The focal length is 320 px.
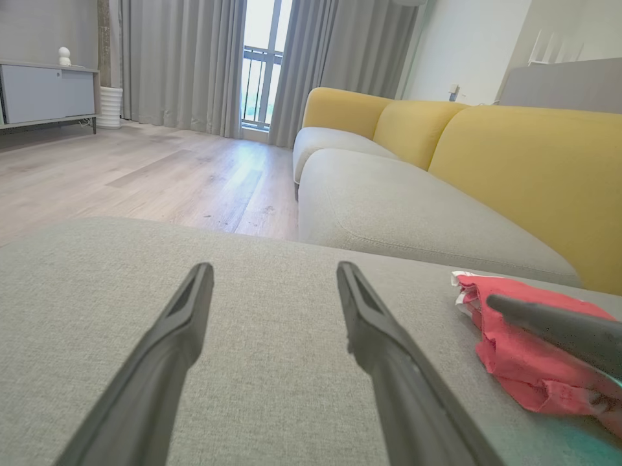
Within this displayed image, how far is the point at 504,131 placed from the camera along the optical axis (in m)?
1.176

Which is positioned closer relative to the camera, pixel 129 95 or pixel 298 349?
pixel 298 349

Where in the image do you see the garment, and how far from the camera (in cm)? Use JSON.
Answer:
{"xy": [513, 349], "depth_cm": 24.6}

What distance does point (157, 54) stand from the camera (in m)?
3.191

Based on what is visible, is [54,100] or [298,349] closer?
[298,349]

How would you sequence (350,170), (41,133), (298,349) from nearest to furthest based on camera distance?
(298,349) → (350,170) → (41,133)

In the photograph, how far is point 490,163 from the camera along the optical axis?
3.961 ft

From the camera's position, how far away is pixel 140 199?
1.413 m

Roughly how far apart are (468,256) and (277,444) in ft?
1.954

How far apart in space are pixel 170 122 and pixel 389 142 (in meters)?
2.497

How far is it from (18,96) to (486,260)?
239.3 centimetres

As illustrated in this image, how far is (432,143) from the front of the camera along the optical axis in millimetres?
1719

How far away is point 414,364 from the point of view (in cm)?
6.9

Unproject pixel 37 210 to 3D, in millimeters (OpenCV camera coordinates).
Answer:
(-1060, -91, 1100)

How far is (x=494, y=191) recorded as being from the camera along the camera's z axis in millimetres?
1143

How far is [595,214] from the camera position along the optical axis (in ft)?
2.542

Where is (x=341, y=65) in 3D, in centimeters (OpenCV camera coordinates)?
(30.7, -174.0, 339.5)

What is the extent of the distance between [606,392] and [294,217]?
1459 mm
